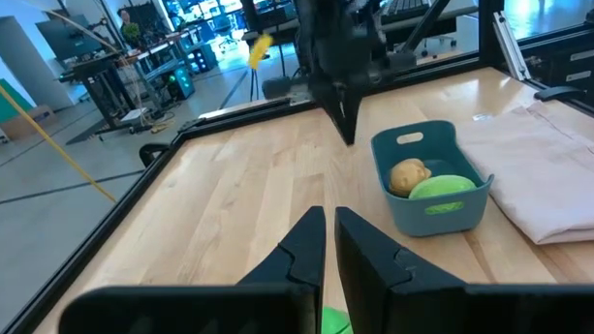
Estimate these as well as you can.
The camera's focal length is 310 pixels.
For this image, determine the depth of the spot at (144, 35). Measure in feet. Approx. 13.3 feet.
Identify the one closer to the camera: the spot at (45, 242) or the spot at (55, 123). The spot at (45, 242).
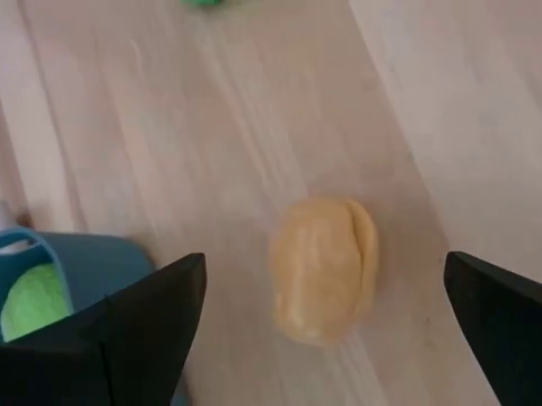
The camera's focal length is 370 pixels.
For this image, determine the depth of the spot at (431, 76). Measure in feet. Approx. 0.5 feet.
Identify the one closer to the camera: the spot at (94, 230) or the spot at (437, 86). The spot at (437, 86).
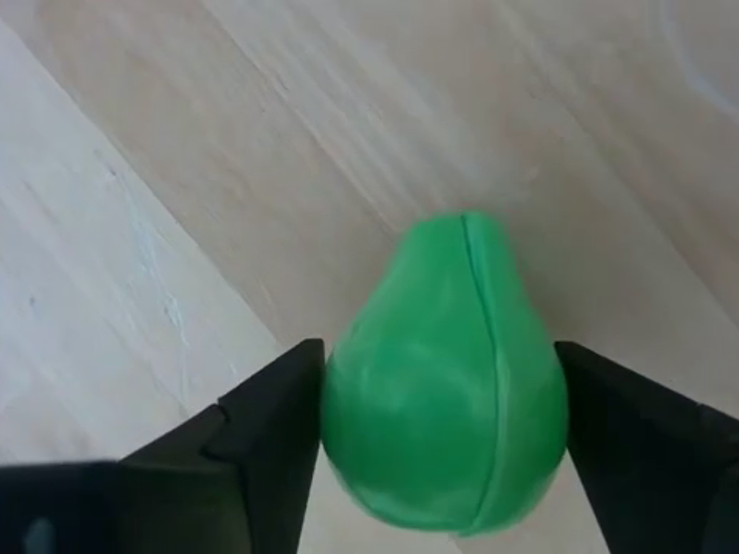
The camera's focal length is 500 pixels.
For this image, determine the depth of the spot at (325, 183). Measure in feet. Approx. 0.4 feet.
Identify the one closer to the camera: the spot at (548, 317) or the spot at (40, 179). The spot at (548, 317).
